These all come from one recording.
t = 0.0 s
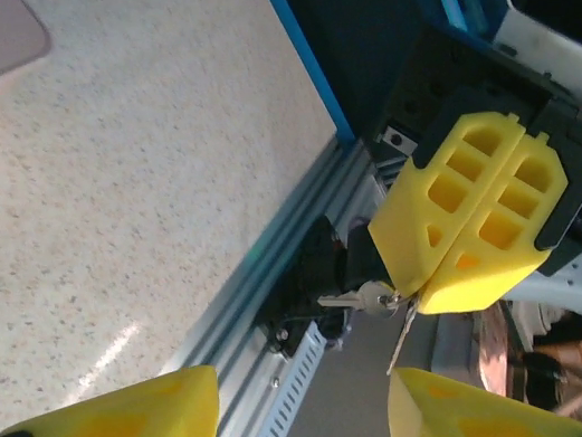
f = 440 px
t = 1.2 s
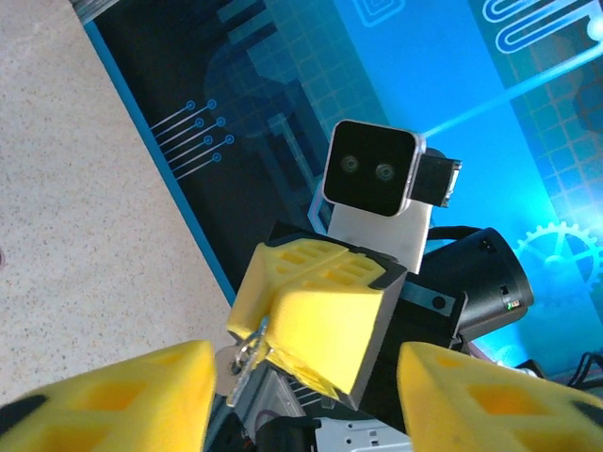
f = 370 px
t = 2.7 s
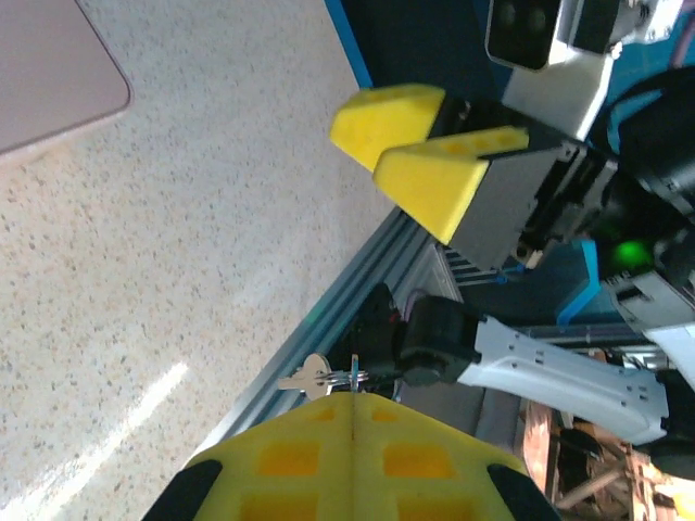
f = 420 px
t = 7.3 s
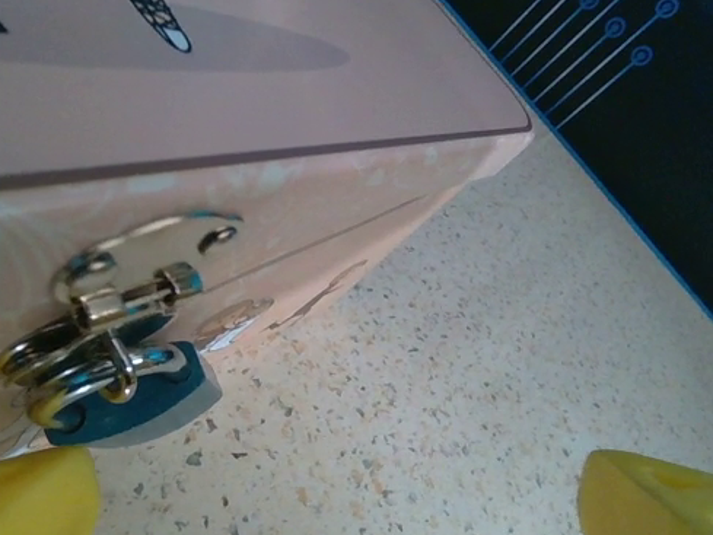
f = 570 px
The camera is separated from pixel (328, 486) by 148 mm.
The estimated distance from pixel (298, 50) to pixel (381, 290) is 133 mm.
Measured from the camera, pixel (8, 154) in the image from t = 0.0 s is 313 mm away.
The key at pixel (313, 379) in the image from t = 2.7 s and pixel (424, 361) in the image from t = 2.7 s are 117 mm apart.
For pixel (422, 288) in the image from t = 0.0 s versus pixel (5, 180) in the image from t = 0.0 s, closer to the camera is pixel (422, 288) in the image from t = 0.0 s.
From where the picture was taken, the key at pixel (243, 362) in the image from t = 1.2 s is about 108 mm away.
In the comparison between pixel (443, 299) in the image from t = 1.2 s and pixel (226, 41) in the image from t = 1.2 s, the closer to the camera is pixel (443, 299) in the image from t = 1.2 s.
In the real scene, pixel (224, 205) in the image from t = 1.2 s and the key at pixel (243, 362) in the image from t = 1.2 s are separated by 636 mm, point to point.
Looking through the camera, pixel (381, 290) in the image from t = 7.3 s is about 214 mm away.
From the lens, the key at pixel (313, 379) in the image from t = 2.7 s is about 444 mm away.
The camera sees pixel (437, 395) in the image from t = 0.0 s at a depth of 75 mm.
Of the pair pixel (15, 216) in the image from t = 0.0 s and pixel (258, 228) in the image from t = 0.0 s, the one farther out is pixel (258, 228) in the image from t = 0.0 s.
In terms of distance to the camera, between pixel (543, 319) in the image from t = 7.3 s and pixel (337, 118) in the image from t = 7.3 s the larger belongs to pixel (543, 319) in the image from t = 7.3 s.
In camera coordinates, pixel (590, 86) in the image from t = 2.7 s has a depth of 178 mm.
